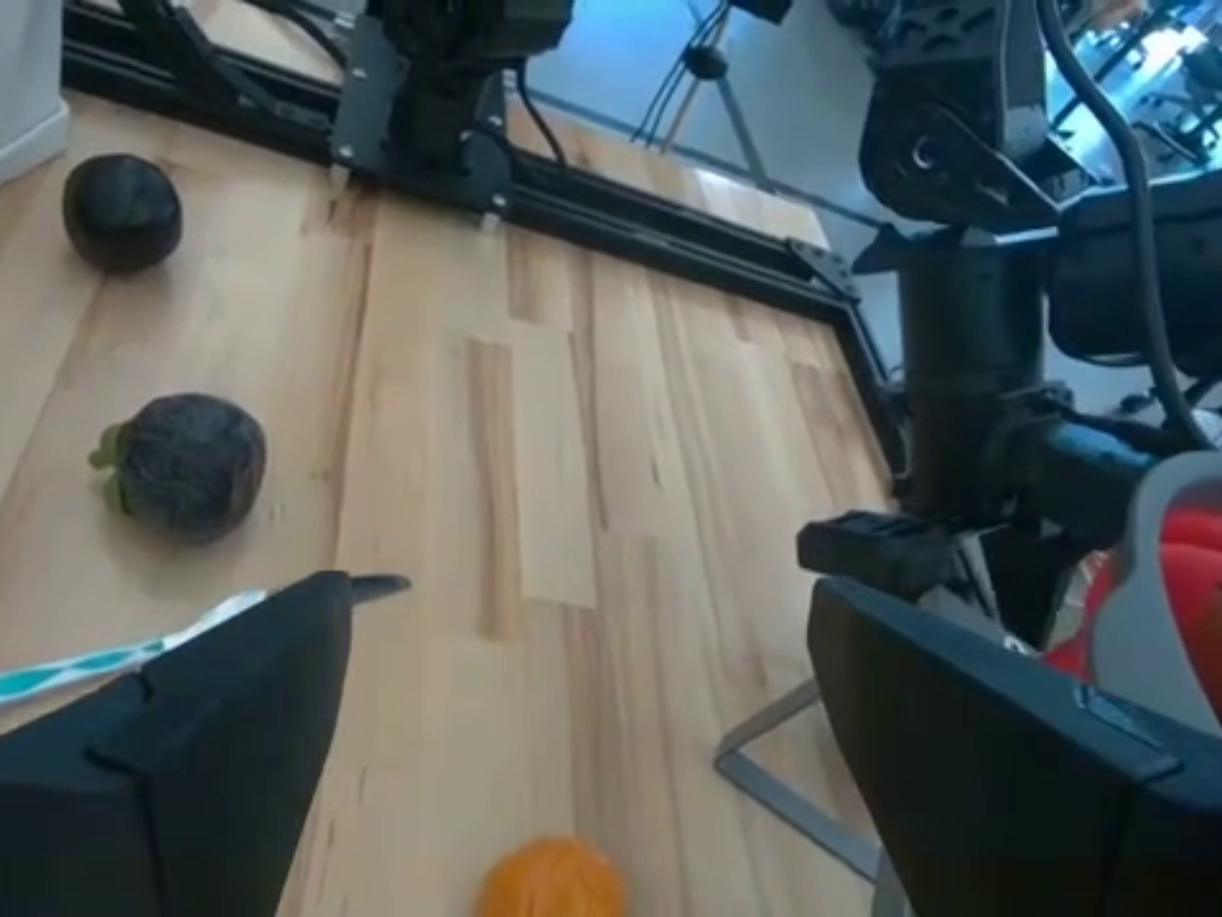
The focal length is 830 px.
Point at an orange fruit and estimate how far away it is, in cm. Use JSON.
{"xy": [553, 877], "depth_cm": 28.6}
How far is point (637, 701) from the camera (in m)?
0.395
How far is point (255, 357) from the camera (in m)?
0.434
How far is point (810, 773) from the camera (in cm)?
40.9
